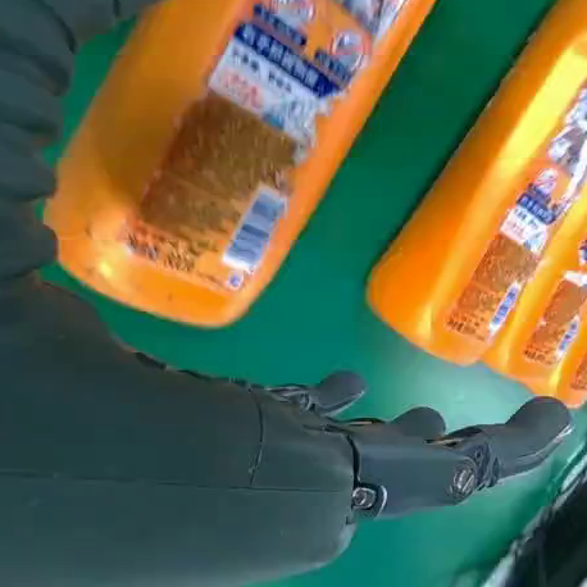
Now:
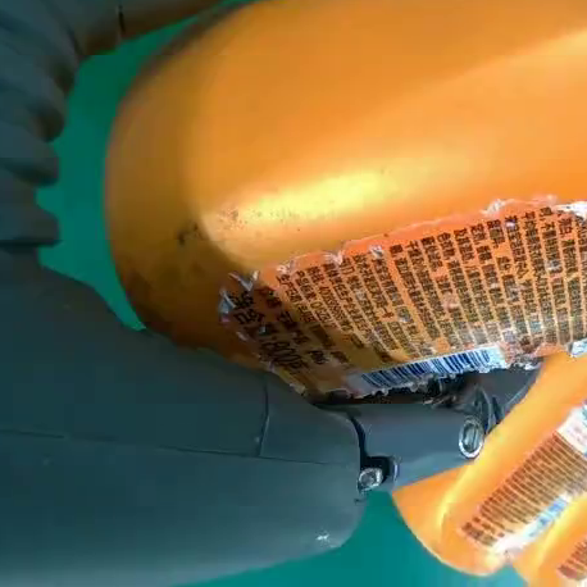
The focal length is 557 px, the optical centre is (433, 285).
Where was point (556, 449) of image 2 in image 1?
[502, 244]
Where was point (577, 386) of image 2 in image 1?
[506, 189]
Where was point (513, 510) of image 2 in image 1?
[481, 301]
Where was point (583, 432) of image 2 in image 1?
[519, 226]
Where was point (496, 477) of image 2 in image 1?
[464, 277]
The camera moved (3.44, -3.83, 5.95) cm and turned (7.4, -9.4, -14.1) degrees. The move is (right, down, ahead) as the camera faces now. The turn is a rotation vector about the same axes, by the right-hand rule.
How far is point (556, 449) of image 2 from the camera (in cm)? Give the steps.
In image 1: (502, 244)
Lens distortion: small
Without the rotation = (502, 244) rotated by (-7.4, 9.4, 14.1) degrees = (596, 346)
Shift in y = 346 - 449 = -103 px
Pixels from centre = 346 - 285 = 61 px
Depth = (focal length · move down - pixels from centre · move ahead) / shift = (557 · (-3.83) - 61 · 5.95) / (-103) = (-2133.31 - 362.95) / (-103) = -2496.26 / (-103) = 24.2 cm
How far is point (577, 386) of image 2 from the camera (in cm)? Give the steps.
In image 1: (506, 189)
Lens distortion: small
Without the rotation = (506, 189) rotated by (-7.4, 9.4, 14.1) degrees = (613, 292)
Shift in y = 292 - 386 = -94 px
Pixels from centre = 292 - 285 = 7 px
Depth = (focal length · move down - pixels from centre · move ahead) / shift = (557 · (-3.83) - 7 · 5.95) / (-94) = (-2133.31 - 41.65) / (-94) = -2174.96 / (-94) = 23.1 cm
